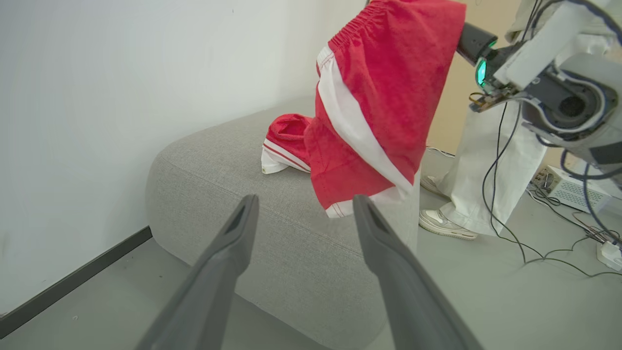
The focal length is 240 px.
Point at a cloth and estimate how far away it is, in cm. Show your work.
Position in the image: (385, 59)
Opposite edges: (317, 86), (431, 121)
Span in the image = √((431 − 317)² + (121 − 86)²) = 119 px
Real span ≈ 10.9 cm
Depth = focal length × real span / span in the image = 240 × 10.9 / 119 = 22.0 cm
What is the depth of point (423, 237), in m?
0.90
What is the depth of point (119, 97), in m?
0.45
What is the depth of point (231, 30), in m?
0.64
